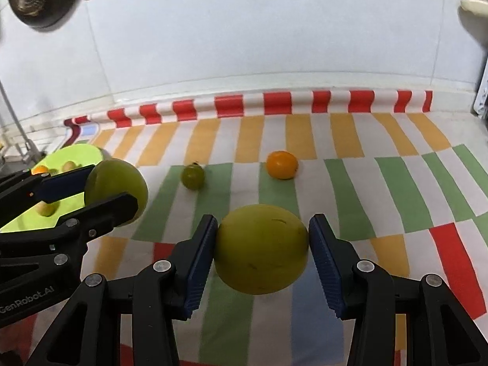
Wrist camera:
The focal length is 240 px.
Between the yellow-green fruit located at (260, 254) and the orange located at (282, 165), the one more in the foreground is the yellow-green fruit.
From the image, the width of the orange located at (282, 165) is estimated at thirty-five millimetres.
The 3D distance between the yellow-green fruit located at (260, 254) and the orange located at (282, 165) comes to one hundred sixty-eight millimetres.
